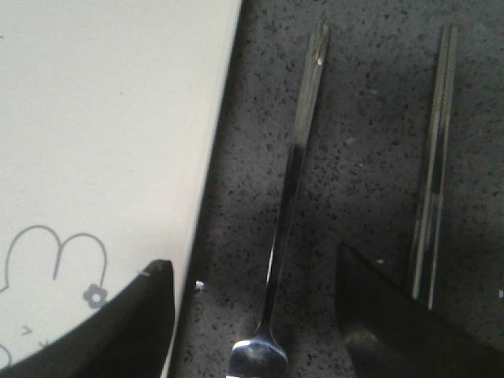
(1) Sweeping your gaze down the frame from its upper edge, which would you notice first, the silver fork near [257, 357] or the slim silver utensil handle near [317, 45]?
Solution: the slim silver utensil handle
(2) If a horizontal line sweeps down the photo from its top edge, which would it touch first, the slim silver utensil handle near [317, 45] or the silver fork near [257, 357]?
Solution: the slim silver utensil handle
